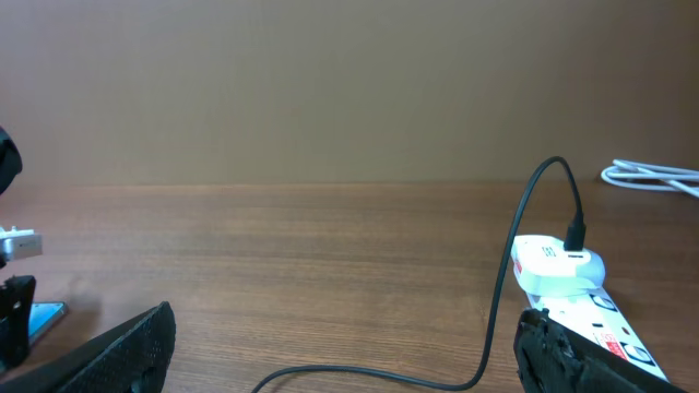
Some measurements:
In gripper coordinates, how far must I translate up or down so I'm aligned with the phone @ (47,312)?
19.6 centimeters down
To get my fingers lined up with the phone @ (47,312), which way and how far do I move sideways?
31.7 centimeters left
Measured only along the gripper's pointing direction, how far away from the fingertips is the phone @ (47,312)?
21.2 centimeters
